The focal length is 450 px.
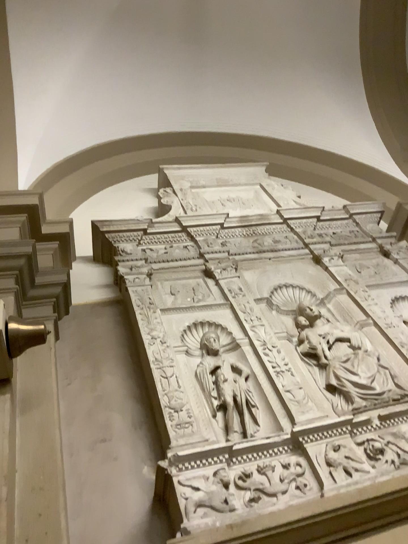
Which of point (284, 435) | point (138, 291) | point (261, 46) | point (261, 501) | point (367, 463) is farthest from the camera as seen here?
point (261, 46)

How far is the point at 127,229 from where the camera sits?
125 inches

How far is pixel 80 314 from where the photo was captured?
2.73m

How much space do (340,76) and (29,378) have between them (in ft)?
12.8

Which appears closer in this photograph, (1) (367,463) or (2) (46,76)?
(1) (367,463)

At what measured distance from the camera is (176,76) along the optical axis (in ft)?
14.3

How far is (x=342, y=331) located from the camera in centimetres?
257

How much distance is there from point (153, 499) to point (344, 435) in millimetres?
854

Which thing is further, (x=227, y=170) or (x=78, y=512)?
(x=227, y=170)

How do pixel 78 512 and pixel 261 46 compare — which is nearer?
pixel 78 512

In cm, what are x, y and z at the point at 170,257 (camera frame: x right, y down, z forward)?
(-23, -9, 303)

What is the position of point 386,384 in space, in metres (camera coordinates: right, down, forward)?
(0.91, 0.57, 2.28)

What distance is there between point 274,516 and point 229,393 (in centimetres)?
68

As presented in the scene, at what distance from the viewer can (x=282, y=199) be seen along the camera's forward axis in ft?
12.1

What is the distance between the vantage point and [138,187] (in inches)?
163

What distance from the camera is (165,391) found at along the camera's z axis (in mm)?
2068

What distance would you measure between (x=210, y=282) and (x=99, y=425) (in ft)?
3.64

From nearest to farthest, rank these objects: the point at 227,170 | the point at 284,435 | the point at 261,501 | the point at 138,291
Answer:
the point at 261,501 → the point at 284,435 → the point at 138,291 → the point at 227,170

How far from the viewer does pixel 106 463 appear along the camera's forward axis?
1.97 meters

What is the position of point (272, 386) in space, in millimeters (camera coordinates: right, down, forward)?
(327, 563, 2207)

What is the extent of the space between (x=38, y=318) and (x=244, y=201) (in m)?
1.97

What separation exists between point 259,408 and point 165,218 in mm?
1699

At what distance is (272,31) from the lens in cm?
438
